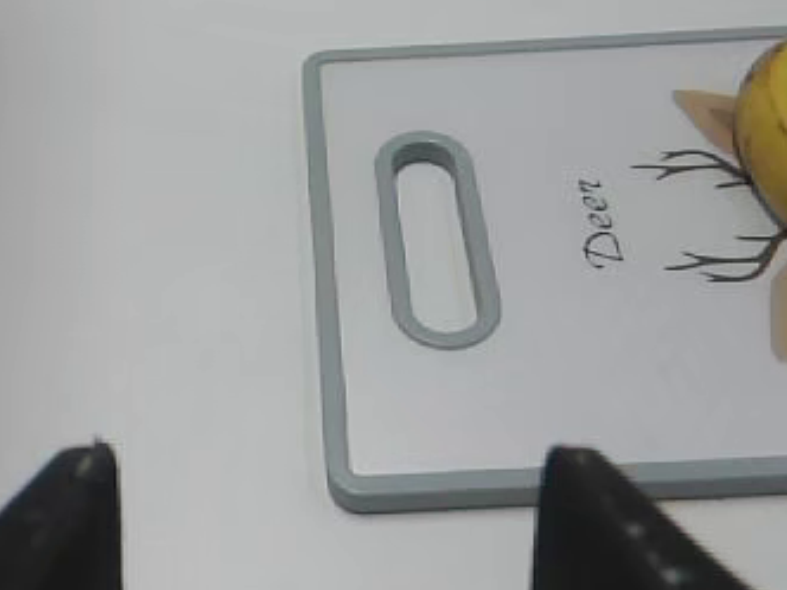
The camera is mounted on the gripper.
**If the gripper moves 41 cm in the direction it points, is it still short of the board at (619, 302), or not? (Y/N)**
N

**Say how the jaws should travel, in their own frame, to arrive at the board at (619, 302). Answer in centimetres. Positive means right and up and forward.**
11.4, -10.5, 29.2

